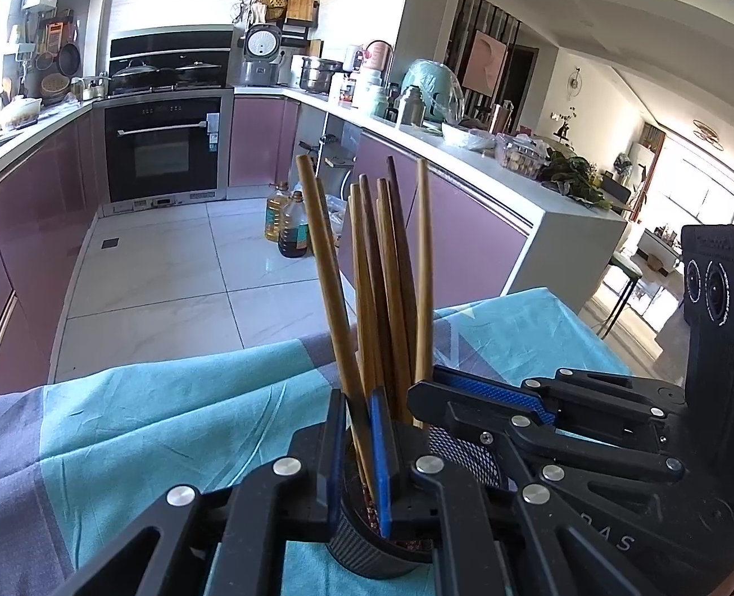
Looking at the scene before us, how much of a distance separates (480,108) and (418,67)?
2.10m

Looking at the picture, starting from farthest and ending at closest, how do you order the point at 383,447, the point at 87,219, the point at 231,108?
the point at 231,108
the point at 87,219
the point at 383,447

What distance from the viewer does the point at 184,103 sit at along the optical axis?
5.168ft

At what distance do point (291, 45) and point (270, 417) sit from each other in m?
2.62

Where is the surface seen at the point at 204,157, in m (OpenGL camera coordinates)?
(-0.989, 0.878, -1.851)

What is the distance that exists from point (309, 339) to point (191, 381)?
0.12 metres

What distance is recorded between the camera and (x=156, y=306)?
125.7 cm

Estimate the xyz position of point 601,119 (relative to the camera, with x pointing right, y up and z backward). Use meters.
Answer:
(3.312, 2.535, -3.574)

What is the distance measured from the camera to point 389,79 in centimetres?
145.2

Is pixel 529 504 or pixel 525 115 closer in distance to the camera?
pixel 529 504

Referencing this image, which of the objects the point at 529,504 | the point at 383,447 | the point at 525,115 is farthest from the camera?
the point at 525,115

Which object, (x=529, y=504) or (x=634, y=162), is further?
(x=634, y=162)

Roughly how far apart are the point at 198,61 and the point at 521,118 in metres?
3.42

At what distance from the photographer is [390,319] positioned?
166 millimetres

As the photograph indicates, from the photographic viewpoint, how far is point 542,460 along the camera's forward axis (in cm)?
9.5

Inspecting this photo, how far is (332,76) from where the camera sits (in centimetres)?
161.5

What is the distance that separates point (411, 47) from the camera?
137.2cm

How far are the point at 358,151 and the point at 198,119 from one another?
1.16 metres

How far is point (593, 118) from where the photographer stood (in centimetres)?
352.4

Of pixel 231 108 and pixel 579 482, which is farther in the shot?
pixel 231 108

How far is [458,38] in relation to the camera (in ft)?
8.24

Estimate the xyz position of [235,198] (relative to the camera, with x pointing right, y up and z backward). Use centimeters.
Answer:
(-86.6, 66.9, -213.1)

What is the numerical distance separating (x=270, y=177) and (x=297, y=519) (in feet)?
7.71
